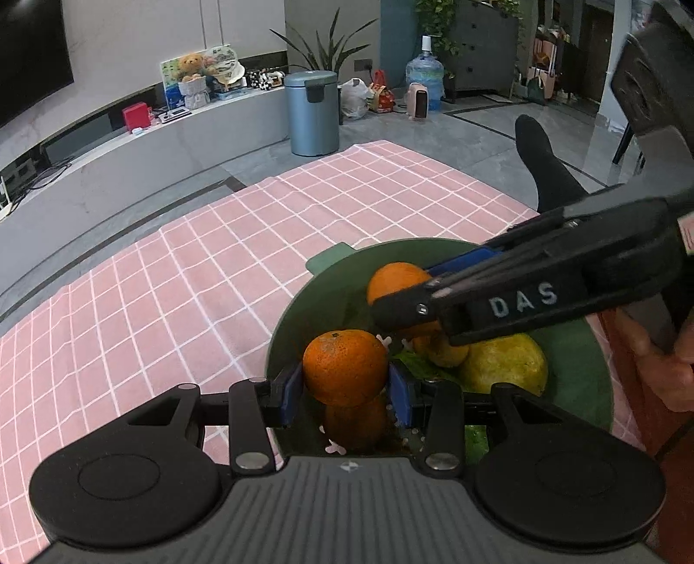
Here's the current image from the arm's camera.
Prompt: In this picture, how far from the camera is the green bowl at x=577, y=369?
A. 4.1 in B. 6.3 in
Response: B

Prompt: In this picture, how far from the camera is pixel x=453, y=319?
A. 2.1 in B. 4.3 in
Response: B

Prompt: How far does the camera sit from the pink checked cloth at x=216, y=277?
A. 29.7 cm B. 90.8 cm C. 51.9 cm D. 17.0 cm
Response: A

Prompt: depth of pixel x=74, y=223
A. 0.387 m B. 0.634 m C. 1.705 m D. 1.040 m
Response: D

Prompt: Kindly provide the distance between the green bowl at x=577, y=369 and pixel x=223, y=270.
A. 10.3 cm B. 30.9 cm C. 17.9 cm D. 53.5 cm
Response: B

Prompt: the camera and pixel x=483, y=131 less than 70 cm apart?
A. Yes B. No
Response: B

